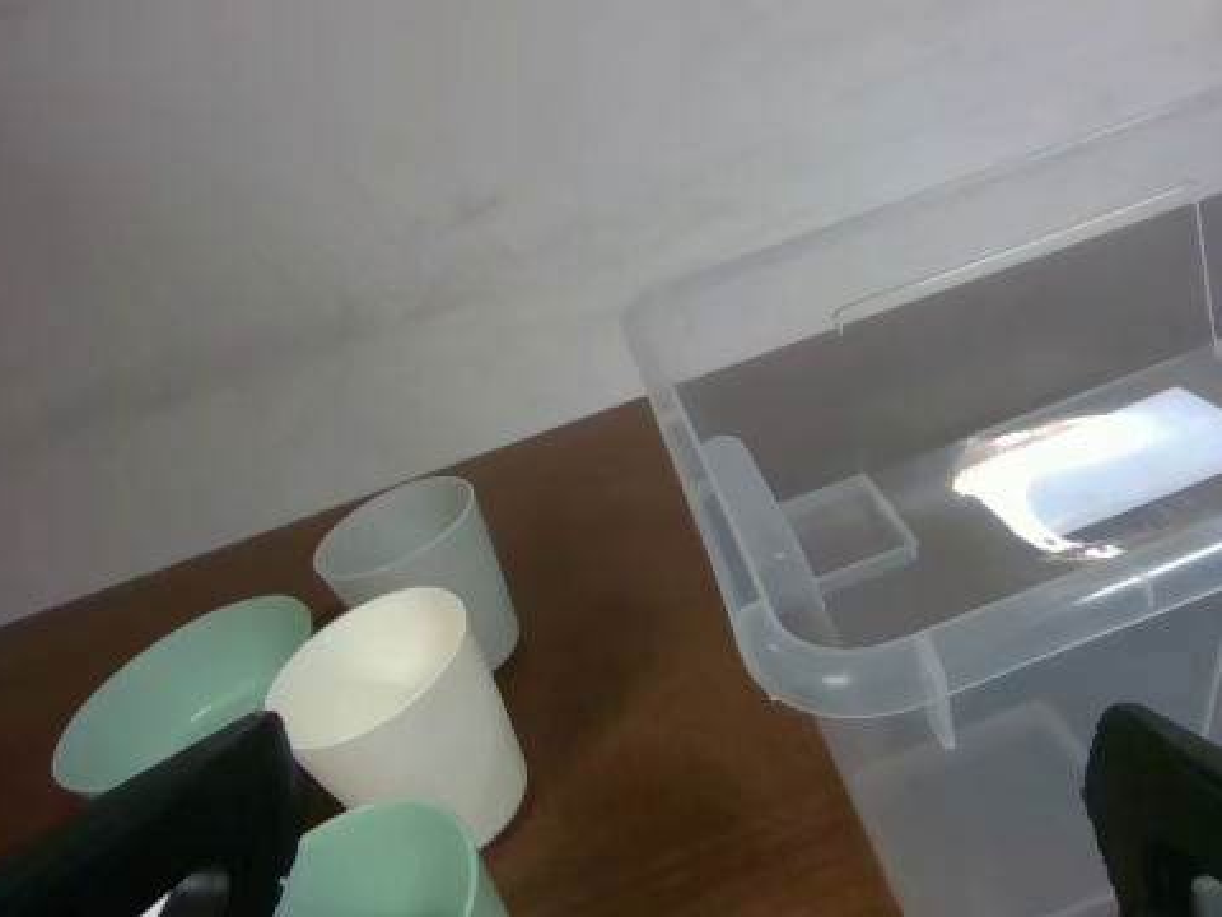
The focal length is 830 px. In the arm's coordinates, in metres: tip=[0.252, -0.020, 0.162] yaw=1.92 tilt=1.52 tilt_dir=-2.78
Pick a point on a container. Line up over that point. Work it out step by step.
Container: pixel (1088, 419)
Where the gripper would land: below the picture
Error right in the picture: about 0.161 m
Error up in the picture: about 0.318 m
Picture right, in the arm's axes = (cos(yaw), sin(yaw)) = (cos(1.92), sin(1.92)) = (-0.342, 0.940)
Picture up, in the arm's axes = (-sin(yaw), cos(yaw)) = (-0.940, -0.342)
Move = error right * picture right + error up * picture up = 0.161 * (-0.342, 0.940) + 0.318 * (-0.940, -0.342) = (-0.354, 0.043) m
New position = tip + move = (0.252, -0.020) + (-0.354, 0.043) = (-0.102, 0.023) m
Length of the move = sqrt((-0.354)^2 + 0.043^2) = 0.357 m
Already lined up (within 0.02 m)? 0.357 >= 0.02, so no
